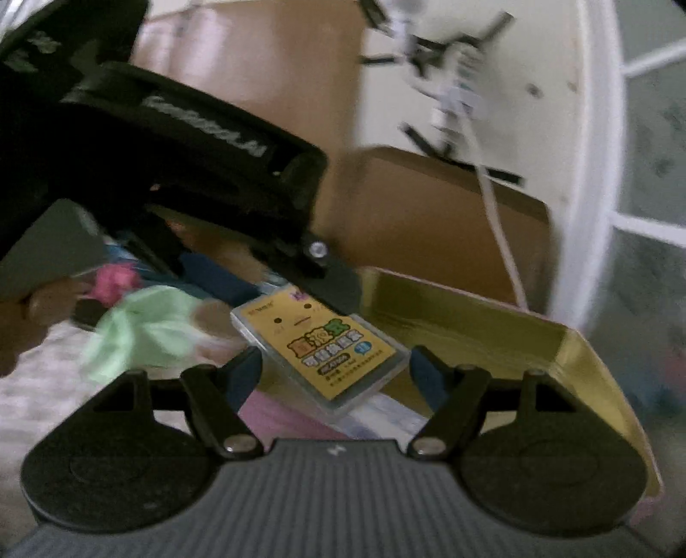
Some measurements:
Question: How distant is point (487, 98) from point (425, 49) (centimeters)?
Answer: Approximately 13.5 cm.

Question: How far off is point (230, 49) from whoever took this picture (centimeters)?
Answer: Approximately 47.7 cm.

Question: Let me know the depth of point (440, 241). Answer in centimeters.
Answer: Approximately 47.1 cm.

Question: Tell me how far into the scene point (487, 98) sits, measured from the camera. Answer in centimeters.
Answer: Approximately 43.6 cm.

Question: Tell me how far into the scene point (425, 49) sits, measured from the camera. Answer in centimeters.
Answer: Approximately 42.4 cm.

